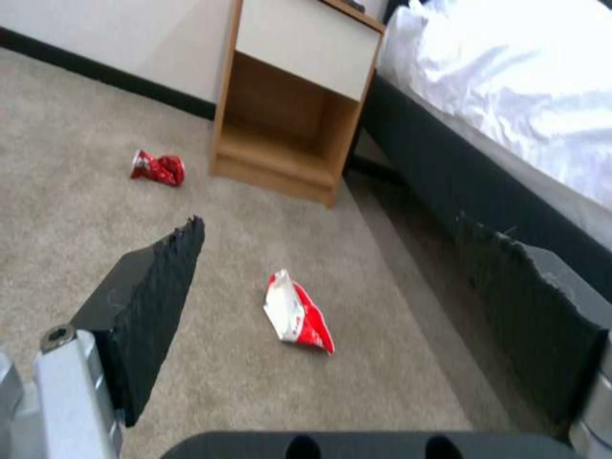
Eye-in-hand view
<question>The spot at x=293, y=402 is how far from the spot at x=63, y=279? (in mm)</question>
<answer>Approx. 405mm</answer>
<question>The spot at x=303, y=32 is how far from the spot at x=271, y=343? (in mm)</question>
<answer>Approx. 586mm</answer>
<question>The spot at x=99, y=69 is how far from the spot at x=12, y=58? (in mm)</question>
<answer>Approx. 219mm</answer>
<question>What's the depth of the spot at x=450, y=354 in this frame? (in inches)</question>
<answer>Approx. 28.9in</answer>
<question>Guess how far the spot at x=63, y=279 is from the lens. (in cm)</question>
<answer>Approx. 50.0cm</answer>
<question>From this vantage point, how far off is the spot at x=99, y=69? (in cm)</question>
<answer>Approx. 103.7cm</answer>
